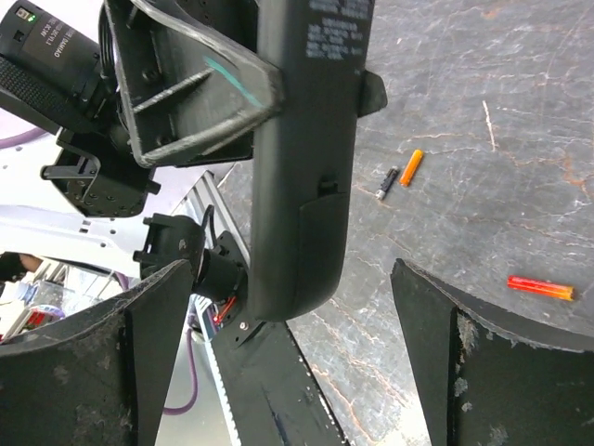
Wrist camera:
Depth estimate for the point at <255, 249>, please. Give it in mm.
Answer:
approx. 145 millimetres
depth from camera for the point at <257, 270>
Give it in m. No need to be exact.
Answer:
approx. 0.15 metres
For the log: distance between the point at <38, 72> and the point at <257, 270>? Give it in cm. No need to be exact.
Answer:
approx. 18 centimetres
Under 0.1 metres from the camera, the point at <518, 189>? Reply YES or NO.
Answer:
NO
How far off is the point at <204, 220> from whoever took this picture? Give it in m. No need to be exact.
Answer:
approx. 0.58 metres
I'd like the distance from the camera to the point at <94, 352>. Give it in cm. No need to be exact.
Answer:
approx. 8 centimetres
